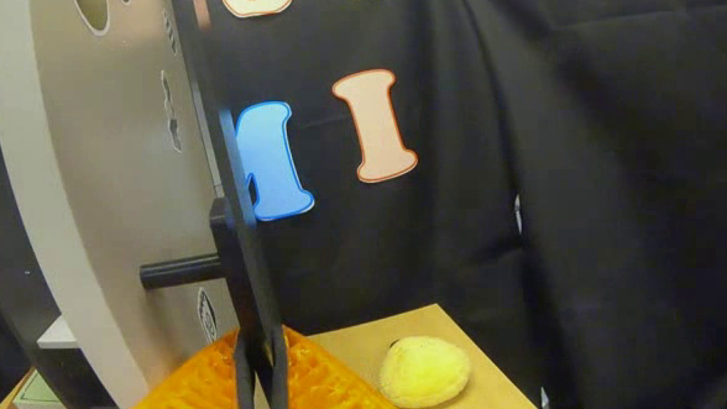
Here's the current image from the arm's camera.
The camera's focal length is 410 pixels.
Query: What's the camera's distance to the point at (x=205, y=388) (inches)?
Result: Around 3.6 in.
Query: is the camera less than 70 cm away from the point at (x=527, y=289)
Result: yes
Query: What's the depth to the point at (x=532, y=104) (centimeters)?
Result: It's about 29.9 cm away.
